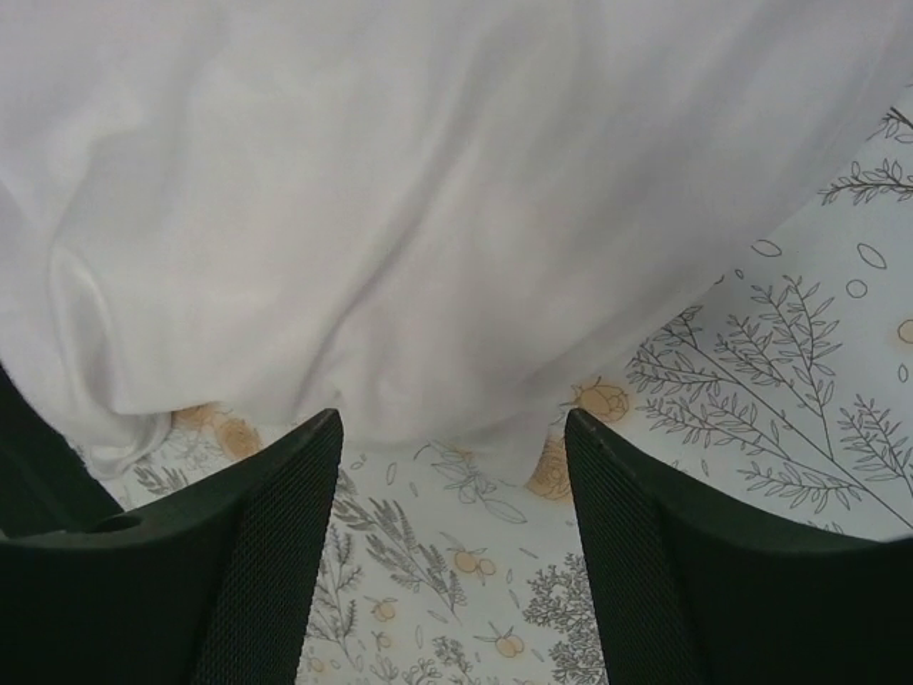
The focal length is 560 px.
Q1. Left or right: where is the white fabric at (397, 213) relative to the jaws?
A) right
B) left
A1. B

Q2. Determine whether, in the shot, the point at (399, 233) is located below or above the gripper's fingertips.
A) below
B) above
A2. B

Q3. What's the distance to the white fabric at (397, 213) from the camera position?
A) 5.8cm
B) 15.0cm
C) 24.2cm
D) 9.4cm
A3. C

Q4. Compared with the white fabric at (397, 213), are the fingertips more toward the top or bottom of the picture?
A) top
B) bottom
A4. B

